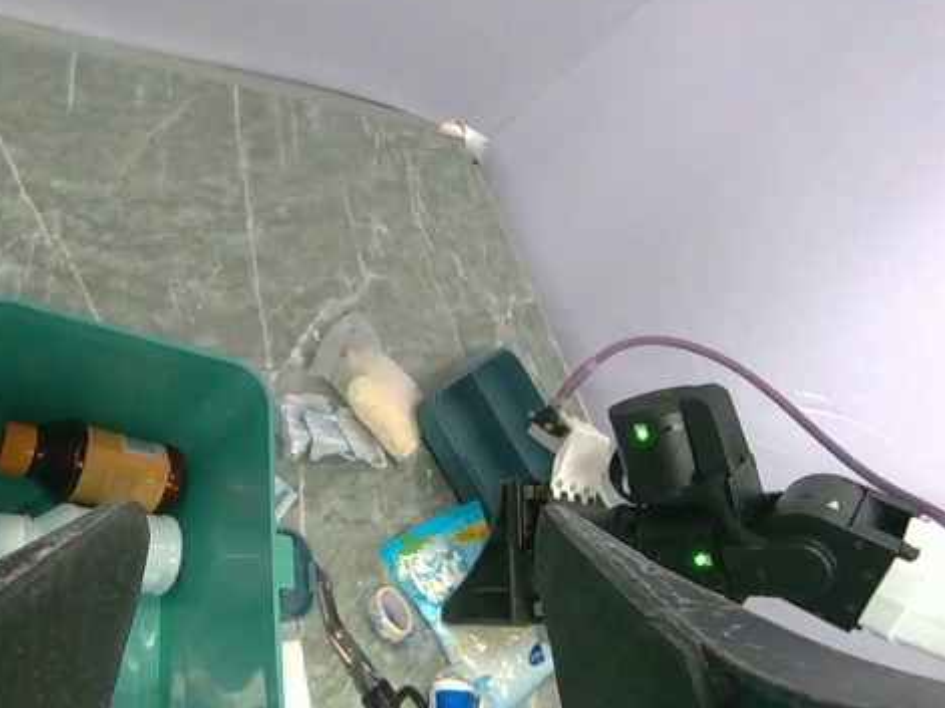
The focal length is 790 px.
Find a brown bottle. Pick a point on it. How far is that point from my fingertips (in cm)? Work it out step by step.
Where the fingertips would meet: pixel (375, 525), depth ~ 14.9 cm
Brown bottle: pixel (83, 462), depth ~ 42.5 cm
Forward = object depth - fingertip depth = 42.5 - 14.9 = 27.6 cm
Right of the fingertips ~ -15.6 cm
Down from the fingertips ~ 0.1 cm
Distance = sqrt(forward**2 + right**2 + down**2) = sqrt(27.6**2 + (-15.6)**2 + 0.1**2) = 31.7 cm
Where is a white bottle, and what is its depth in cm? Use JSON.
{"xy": [3, 532], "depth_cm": 39.0}
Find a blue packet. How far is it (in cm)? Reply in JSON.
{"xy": [506, 662], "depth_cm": 58.7}
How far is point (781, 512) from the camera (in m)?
0.440
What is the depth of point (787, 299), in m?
0.753
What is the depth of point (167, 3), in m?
0.638
